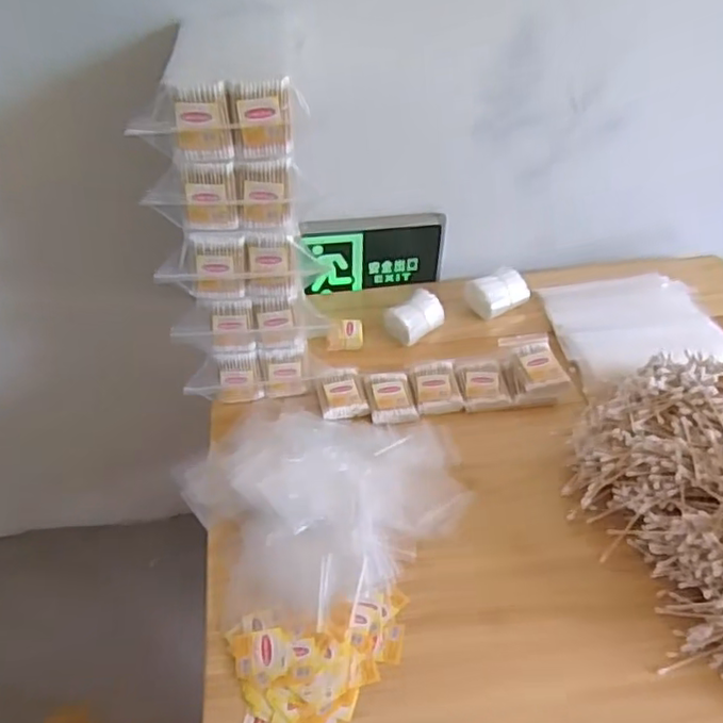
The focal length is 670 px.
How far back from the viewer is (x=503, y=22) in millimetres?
848

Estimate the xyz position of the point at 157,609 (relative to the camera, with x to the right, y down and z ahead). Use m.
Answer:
(-0.420, 0.509, 1.349)

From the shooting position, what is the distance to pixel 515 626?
616 millimetres

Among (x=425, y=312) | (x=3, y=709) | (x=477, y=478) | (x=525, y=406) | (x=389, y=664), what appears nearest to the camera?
(x=389, y=664)

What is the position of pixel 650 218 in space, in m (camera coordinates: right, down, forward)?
(0.437, -0.215, 1.049)

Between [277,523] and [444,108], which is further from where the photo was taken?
[444,108]

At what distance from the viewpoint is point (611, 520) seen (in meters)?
0.687

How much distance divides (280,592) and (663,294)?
0.685 metres

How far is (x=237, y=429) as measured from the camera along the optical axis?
2.529 ft

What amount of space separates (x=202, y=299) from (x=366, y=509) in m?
0.290

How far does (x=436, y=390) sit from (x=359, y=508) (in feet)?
0.655

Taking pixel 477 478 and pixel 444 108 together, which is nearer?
pixel 477 478

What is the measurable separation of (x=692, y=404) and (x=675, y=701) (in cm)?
27.5

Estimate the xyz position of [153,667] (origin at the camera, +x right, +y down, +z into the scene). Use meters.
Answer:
(-0.415, 0.610, 1.307)

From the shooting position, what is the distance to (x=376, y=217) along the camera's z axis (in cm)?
94.5

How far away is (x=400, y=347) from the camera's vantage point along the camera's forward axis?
891 mm

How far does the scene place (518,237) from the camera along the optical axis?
0.996m

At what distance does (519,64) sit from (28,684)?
4.288 feet

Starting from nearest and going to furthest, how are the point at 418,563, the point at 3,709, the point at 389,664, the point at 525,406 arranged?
the point at 389,664 → the point at 418,563 → the point at 525,406 → the point at 3,709

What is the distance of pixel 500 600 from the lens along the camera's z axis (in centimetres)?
63.6

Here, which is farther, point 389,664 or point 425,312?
point 425,312

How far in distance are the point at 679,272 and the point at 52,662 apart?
4.265 feet

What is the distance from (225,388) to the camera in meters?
0.807
